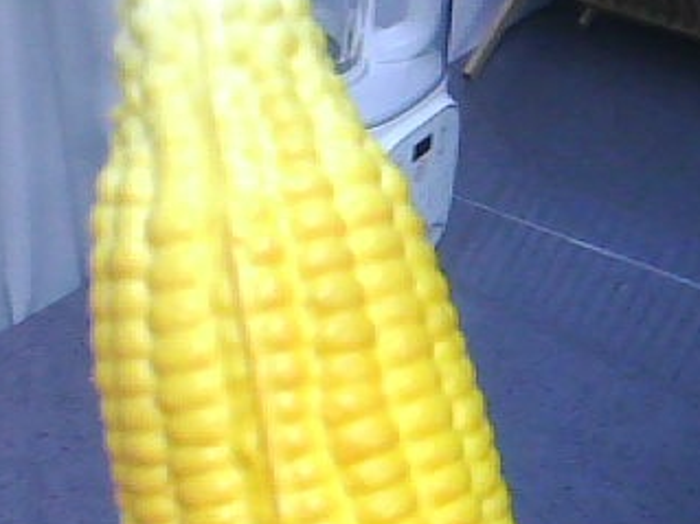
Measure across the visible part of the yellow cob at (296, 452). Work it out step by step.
Real size: about 4.1 cm
Opposite edges: (118, 481), (488, 422)
Size in pixels = sqrt((488 - 118)^2 + (481 - 422)^2) = 375 px
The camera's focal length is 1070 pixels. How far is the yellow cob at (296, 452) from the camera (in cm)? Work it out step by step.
Distance from the camera = focal length * real size / size in pixels = 1070 * 4.1 / 375 = 11.7 cm
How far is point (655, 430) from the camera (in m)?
0.77
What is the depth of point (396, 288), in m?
0.11
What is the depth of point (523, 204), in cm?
98.1
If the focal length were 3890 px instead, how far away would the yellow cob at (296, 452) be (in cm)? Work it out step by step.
Distance from the camera = focal length * real size / size in pixels = 3890 * 4.1 / 375 = 42.5 cm
